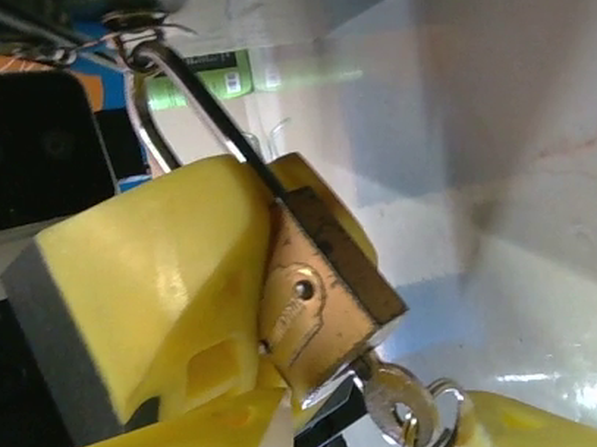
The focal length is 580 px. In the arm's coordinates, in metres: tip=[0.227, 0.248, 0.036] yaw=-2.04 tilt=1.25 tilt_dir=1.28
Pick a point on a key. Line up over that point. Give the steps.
Key: at (379, 381)
Spot straight below the gripper: (416, 407)
Gap right in the image ≈ -0.007 m
Gap up in the image ≈ 0.000 m
Image right, in the arm's axes = (cos(yaw), sin(yaw)) = (cos(-2.04), sin(-2.04)) = (-0.452, -0.892)
Image up, in the arm's axes = (-sin(yaw), cos(yaw)) = (0.892, -0.452)
Move = gap right × image right + gap up × image up = -0.007 × (-0.452, -0.892) + 0.000 × (0.892, -0.452) = (0.003, 0.006) m
Target = tip + move = (0.227, 0.248) + (0.003, 0.006) = (0.230, 0.254) m
Length of the move = √(0.003² + 0.006²) = 0.007 m
Lined up before moving (within 0.02 m)? 0.007 < 0.02, so yes
